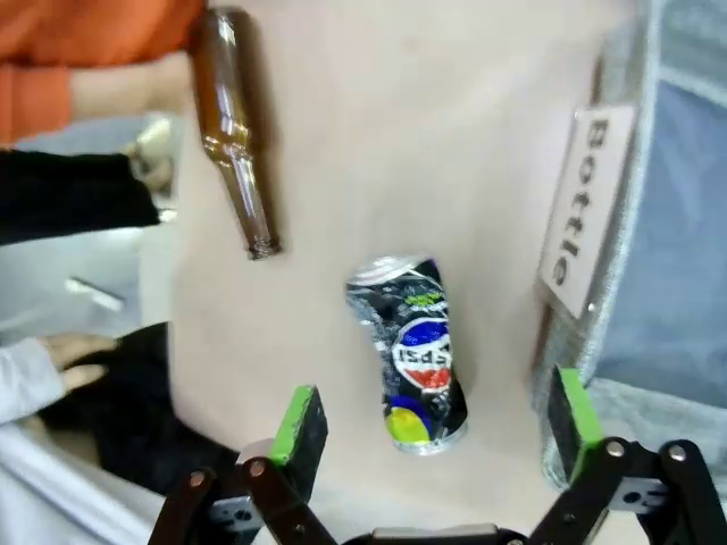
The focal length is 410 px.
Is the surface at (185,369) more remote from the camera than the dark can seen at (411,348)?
yes
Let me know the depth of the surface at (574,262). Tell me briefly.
19.8 cm.
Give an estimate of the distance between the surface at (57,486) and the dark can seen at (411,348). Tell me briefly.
I get 31.1 cm.
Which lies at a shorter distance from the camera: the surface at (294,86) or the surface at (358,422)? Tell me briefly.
Going with the surface at (294,86).
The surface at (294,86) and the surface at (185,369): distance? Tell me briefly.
Around 28.4 cm, point to point.
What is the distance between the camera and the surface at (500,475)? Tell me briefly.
It's roughly 29.3 cm from the lens.
